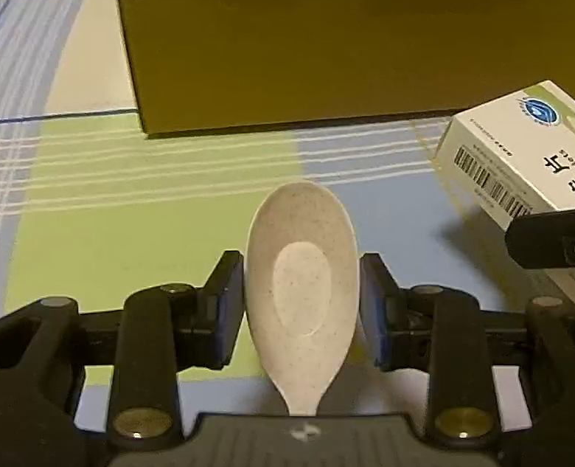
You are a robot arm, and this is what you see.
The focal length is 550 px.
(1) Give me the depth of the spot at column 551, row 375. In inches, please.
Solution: 3.0 in
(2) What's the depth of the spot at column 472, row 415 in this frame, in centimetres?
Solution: 6.7 cm
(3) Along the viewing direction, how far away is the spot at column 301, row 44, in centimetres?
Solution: 24.7 cm
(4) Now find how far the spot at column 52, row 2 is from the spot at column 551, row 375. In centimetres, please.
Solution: 43.0 cm
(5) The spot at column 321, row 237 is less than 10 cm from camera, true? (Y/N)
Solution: N
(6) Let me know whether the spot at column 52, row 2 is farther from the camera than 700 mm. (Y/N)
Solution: N
